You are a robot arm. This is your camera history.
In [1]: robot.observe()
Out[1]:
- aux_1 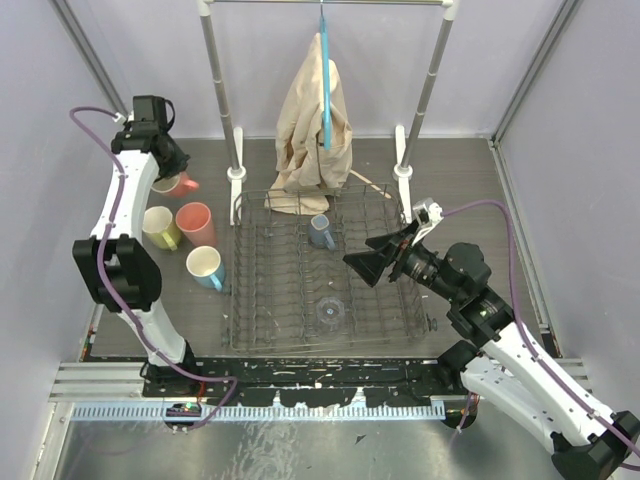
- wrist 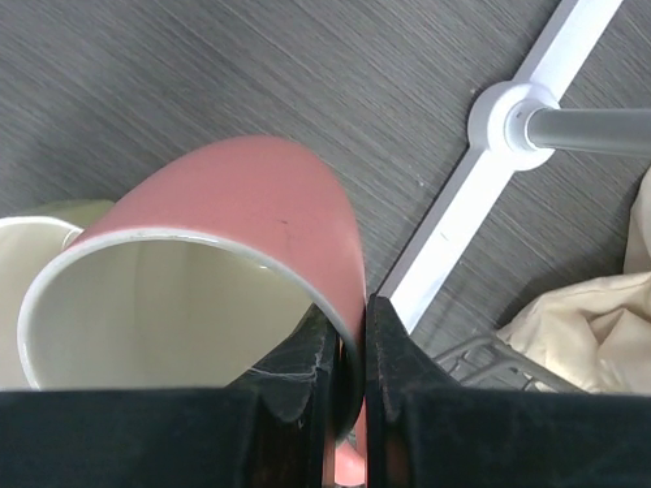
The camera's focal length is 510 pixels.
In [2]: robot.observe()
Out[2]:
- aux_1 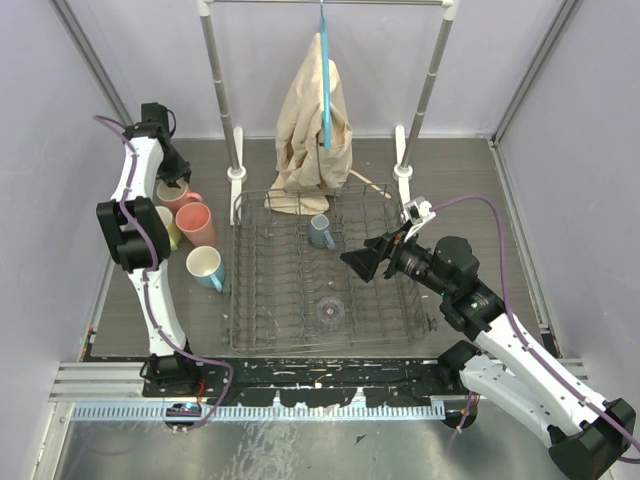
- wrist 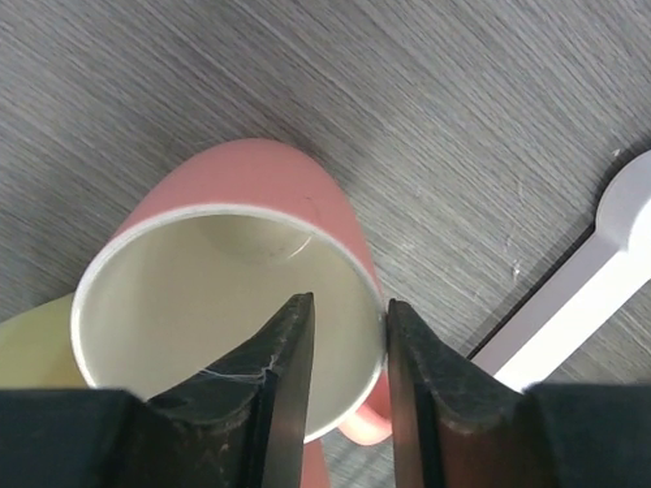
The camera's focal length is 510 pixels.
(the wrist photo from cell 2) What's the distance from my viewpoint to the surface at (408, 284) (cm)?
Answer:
About 25.0 centimetres.
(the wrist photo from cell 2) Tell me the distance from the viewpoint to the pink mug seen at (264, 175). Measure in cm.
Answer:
About 14.6 centimetres.
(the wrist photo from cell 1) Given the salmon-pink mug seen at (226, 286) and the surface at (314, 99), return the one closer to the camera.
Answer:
The salmon-pink mug seen at (226, 286).
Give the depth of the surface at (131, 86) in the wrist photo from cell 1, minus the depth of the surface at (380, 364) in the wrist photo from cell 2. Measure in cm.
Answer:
16.8 centimetres.
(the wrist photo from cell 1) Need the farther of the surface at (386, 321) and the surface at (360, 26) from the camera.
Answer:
The surface at (360, 26).
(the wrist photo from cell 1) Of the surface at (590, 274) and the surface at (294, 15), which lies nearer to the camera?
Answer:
The surface at (294, 15).
